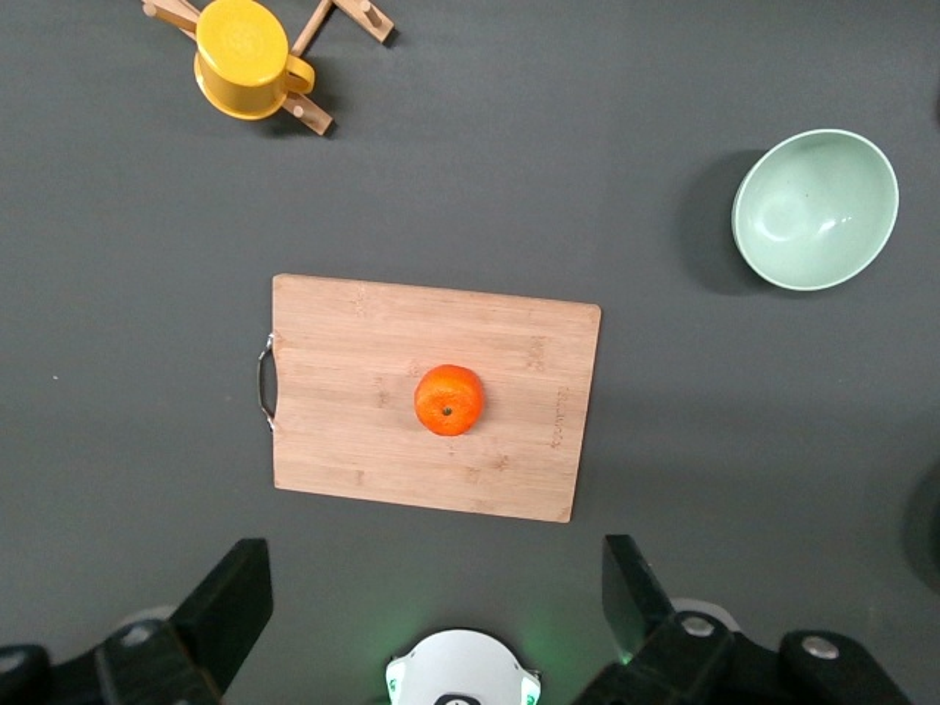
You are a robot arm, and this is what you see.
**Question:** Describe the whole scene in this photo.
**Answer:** A wooden cutting board with a metal handle lies on a dark grey surface, with a small orange citrus fruit on top of it. A yellow mug hangs on a wooden rack at the upper left, and a pale green bowl sits at the upper right. Black gripper fingers and a white rounded device are visible along the bottom edge.

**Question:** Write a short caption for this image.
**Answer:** A robot gripper's view of a tabletop with a fruit on a cutting board, a mug on a rack and a bowl.

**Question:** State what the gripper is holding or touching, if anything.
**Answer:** Nothing; the gripper is empty.

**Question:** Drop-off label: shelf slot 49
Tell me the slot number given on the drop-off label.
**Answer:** The drop-off label gives shelf slot 49.

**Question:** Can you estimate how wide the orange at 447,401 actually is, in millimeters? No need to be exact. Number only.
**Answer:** 68

